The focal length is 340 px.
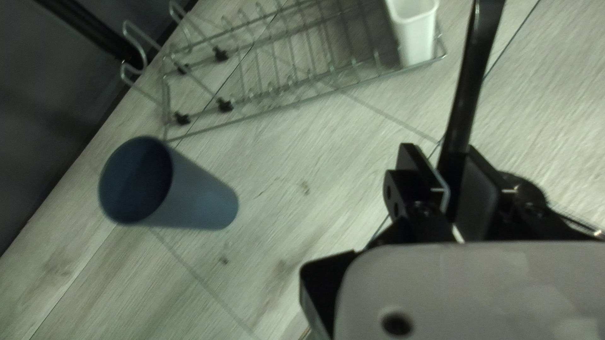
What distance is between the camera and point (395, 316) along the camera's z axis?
0.067 meters

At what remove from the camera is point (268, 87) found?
483 mm

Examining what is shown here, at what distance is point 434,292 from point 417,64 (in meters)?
0.372

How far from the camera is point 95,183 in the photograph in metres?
0.535

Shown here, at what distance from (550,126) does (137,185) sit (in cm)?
44.6

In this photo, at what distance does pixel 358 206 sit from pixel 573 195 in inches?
8.27

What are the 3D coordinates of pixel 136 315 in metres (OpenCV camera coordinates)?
(-0.214, 0.191, 0.443)

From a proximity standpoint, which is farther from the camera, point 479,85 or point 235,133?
point 235,133

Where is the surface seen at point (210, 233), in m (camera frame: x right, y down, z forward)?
(-0.118, 0.084, 0.444)

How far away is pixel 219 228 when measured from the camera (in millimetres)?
430

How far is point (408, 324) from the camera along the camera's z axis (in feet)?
0.216

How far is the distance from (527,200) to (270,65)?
359mm

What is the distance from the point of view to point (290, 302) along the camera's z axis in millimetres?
386

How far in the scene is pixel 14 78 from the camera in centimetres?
48.9

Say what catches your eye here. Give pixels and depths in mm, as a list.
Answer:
- slim black utensil [470, 82]: 119 mm
- white container [417, 38]: 347 mm

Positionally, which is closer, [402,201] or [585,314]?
[585,314]

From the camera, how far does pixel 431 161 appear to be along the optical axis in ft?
1.261

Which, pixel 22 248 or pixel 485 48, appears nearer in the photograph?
pixel 485 48
